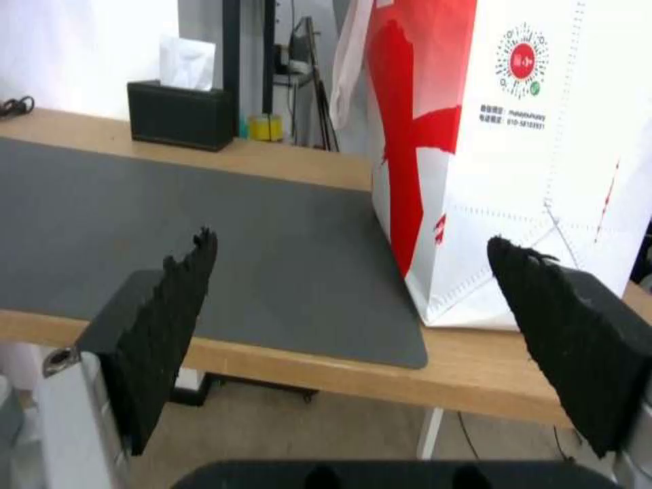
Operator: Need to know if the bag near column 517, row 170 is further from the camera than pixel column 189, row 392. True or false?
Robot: false
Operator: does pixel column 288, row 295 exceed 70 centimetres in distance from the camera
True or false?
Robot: false
